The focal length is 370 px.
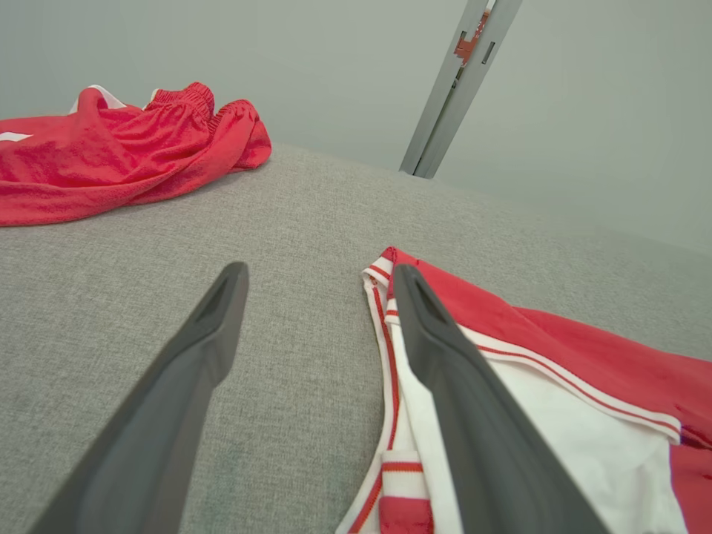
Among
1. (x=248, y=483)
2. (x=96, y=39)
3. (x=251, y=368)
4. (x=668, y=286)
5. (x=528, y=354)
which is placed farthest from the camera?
(x=96, y=39)

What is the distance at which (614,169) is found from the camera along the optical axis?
0.765 meters

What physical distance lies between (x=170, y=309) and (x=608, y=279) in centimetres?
37.9

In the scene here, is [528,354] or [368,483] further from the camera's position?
[528,354]

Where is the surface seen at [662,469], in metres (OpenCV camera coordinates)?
(0.162, 0.107, 0.206)

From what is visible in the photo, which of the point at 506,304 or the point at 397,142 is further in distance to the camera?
the point at 397,142

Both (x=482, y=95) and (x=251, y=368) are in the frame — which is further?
(x=482, y=95)

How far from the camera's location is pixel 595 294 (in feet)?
1.099

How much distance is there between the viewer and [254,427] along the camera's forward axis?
0.545 feet

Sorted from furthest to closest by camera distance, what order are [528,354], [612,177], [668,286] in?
[612,177] > [668,286] > [528,354]

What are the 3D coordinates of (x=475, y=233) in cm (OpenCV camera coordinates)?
(11.1, -3.2, 35.5)

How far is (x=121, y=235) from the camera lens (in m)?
0.219

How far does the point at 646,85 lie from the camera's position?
66.0cm

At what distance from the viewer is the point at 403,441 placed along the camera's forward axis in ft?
0.569

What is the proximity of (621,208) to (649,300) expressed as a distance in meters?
0.574

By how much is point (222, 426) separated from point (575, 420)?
189mm

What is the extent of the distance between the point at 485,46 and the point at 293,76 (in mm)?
325

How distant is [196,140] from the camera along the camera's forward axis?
0.876 ft

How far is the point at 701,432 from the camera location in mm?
224

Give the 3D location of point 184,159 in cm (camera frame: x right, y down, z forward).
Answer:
(-13.0, -8.2, 25.7)

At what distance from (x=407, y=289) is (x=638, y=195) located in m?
0.925

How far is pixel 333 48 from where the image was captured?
1.951 feet

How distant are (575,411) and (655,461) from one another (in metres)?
0.045
